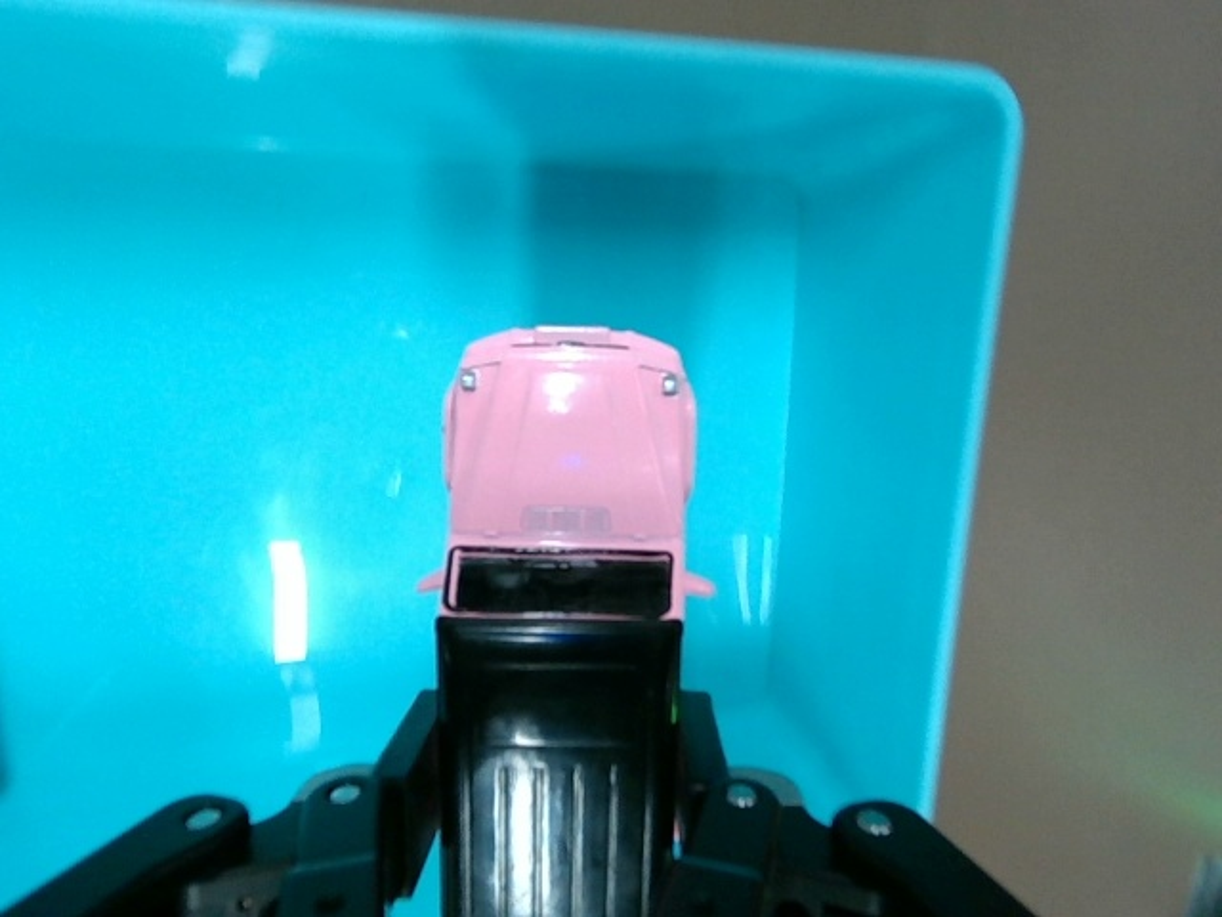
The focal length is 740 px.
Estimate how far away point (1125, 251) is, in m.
0.315
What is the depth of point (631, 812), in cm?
13.8
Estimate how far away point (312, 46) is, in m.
0.183
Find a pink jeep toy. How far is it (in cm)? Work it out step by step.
Location: (569, 421)
Opposite edges: (565, 614), (573, 328)
Span in pixels = sqrt((573 - 565)^2 + (614 - 328)^2) = 286 px
Actual span: about 5.8 cm
Distance = focal length * actual span / span in pixels = 740 * 5.8 / 286 = 15.0 cm
